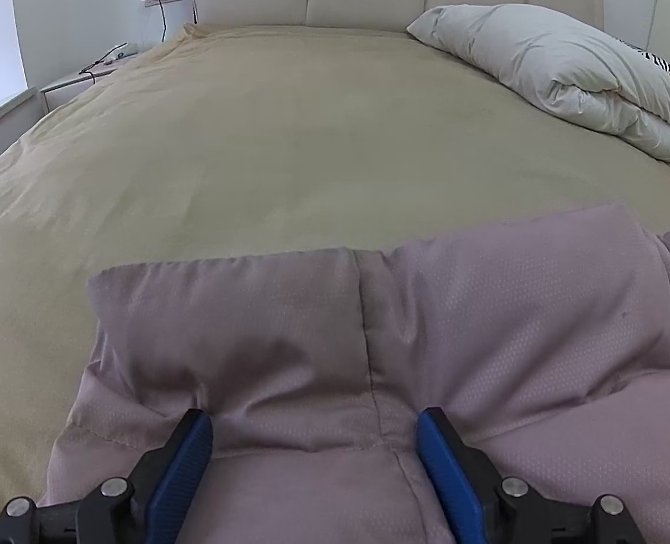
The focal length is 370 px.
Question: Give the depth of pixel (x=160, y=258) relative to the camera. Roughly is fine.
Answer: 20 cm

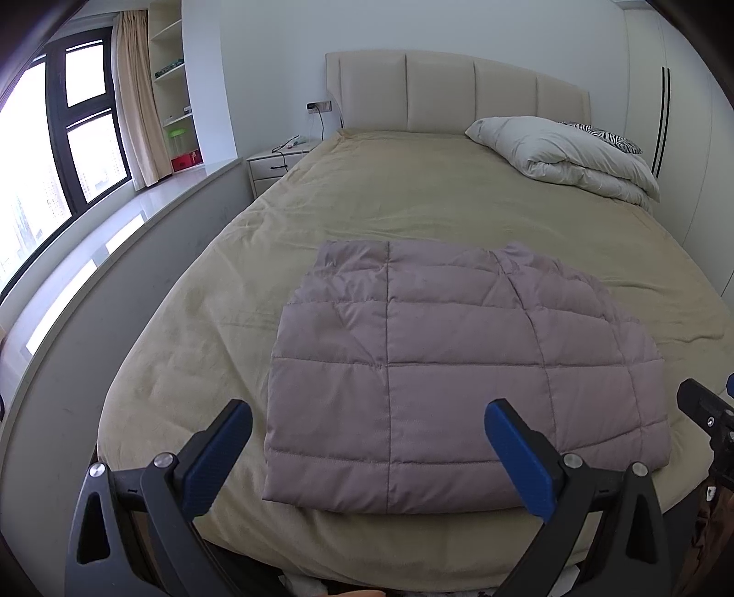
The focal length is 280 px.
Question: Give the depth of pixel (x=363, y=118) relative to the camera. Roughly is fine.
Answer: 152 cm

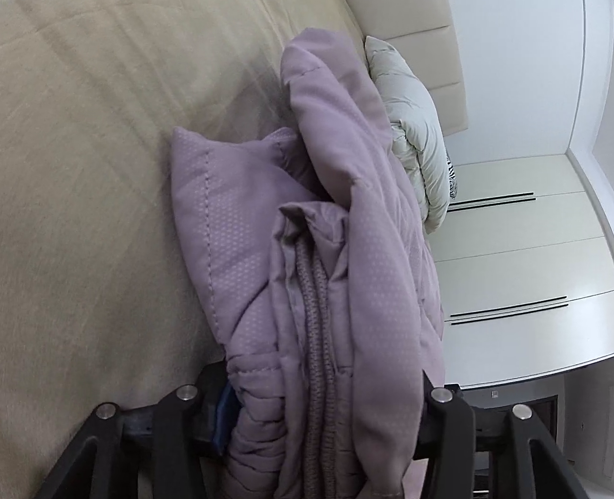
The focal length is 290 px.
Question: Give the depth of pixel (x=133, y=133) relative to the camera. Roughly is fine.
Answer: 8 cm

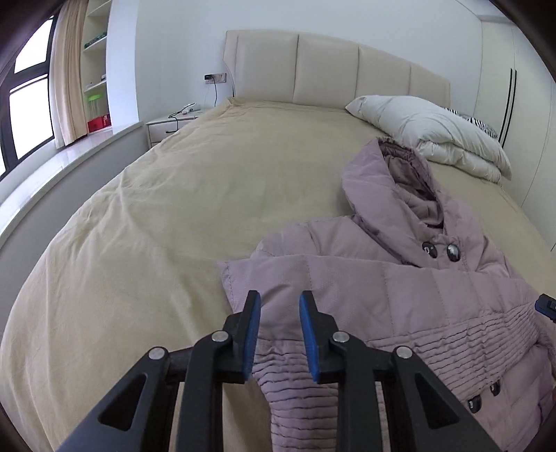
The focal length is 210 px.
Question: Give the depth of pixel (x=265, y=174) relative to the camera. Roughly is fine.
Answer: 38 cm

